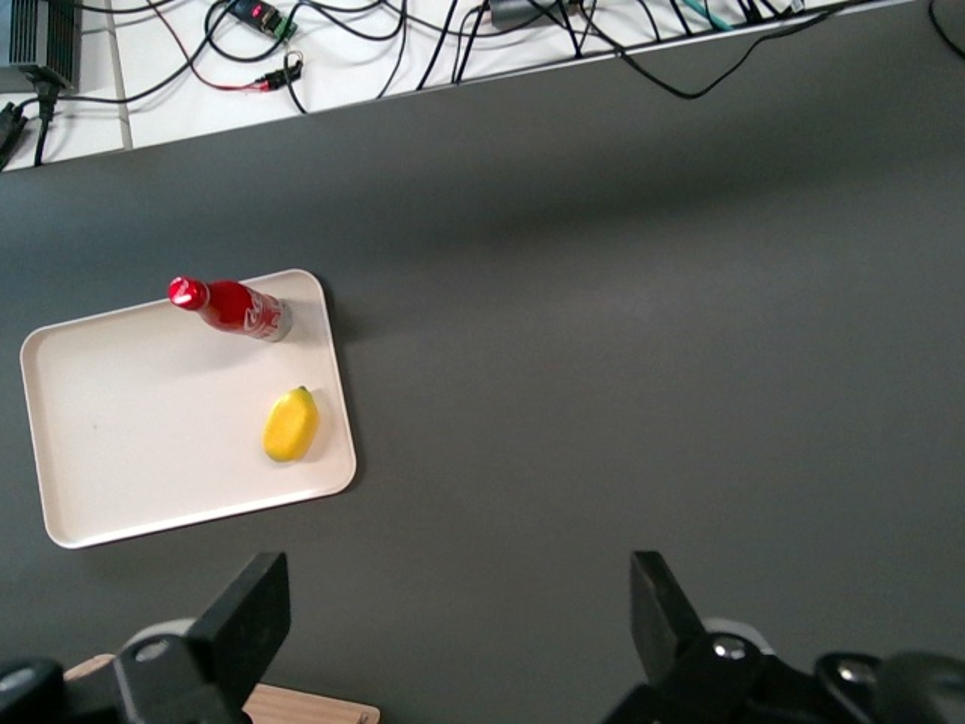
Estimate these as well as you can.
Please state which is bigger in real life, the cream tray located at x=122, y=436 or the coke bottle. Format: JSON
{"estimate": "cream tray"}
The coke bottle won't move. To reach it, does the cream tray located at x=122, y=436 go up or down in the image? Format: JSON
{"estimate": "up"}
